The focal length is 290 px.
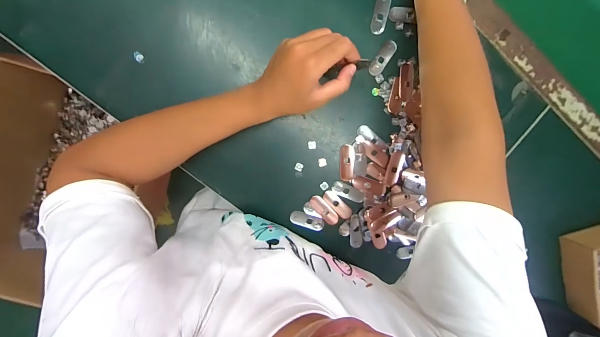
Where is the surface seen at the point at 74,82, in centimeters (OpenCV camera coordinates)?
(-27.6, -10.6, 35.1)

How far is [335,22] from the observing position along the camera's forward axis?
0.376 m

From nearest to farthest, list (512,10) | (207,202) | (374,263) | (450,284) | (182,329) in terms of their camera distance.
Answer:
(182,329)
(450,284)
(374,263)
(207,202)
(512,10)

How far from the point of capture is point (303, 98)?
0.321 meters

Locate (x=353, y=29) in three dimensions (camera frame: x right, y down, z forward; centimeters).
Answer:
(7.0, -18.3, 37.7)

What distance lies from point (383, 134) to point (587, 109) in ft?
1.018

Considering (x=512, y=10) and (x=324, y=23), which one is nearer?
(x=324, y=23)

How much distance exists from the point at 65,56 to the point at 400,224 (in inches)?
19.08

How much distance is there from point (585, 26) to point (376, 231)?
545 millimetres

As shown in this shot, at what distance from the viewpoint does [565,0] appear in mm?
512

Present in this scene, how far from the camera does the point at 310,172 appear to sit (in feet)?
1.305

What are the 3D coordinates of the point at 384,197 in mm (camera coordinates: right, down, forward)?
(122, 42, 412)

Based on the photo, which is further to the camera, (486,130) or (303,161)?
(303,161)

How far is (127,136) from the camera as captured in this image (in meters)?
0.326

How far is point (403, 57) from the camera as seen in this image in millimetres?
385

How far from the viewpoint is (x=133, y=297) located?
0.207 metres

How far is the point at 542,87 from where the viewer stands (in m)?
0.416

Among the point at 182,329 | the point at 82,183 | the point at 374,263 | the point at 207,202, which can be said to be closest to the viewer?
the point at 182,329

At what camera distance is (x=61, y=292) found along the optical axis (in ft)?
0.676

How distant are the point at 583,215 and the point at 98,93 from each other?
2.379 ft

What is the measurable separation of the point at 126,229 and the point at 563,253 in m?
0.615

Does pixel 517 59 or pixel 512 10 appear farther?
pixel 512 10

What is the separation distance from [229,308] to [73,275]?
11.8cm
